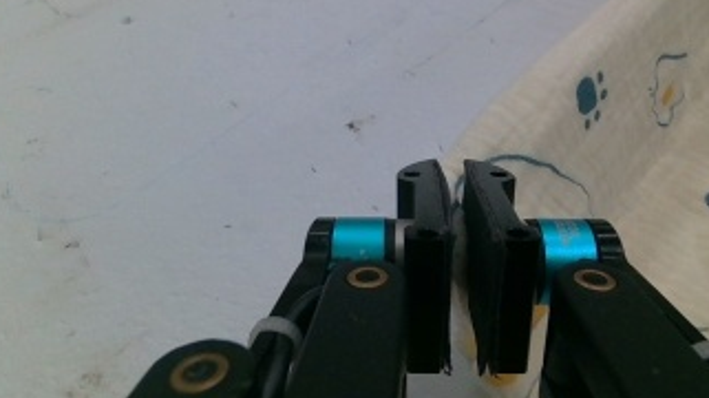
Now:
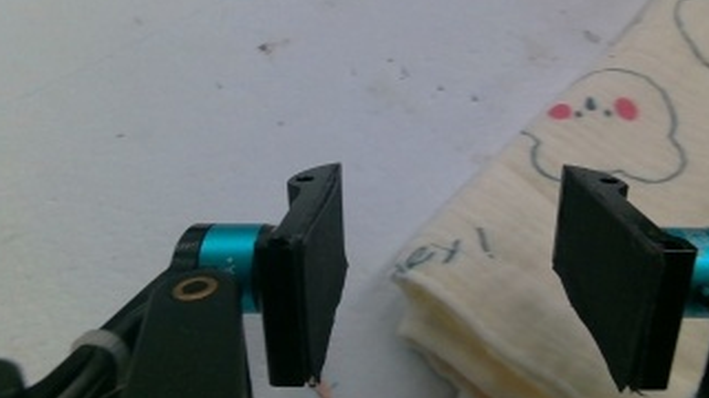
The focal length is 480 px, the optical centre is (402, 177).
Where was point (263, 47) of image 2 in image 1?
[351, 125]
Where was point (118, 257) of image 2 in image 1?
hidden
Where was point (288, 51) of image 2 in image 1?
[375, 128]
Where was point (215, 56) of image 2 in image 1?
[306, 137]
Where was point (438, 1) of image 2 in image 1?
[517, 62]
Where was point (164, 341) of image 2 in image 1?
on the gripper
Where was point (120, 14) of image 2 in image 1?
[217, 98]
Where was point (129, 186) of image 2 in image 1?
[240, 280]
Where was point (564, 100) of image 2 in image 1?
moved
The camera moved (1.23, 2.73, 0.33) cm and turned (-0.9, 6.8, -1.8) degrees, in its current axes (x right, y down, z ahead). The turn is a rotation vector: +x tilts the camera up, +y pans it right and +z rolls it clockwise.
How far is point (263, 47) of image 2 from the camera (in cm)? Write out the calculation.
Match in image 1: (351, 125)
Lens distortion: small
With the camera's turn undone = (351, 125) rotated by (0.9, -6.8, 1.8) degrees = (294, 114)
Shift in y = 114 - 47 = 67 px
Pixels from centre = 114 - 177 = -63 px
Depth = (focal length × move down - pixels from centre × move ahead) / shift = (480 × 2.73 - (-63) × 0.33) / 67 = (1310.4 - (-20.79)) / 67 = 1331.19 / 67 = 19.9 cm
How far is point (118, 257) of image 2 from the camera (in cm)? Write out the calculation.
Match in image 1: hidden, so can't triangulate
Depth by eye ≈ 13.6 cm
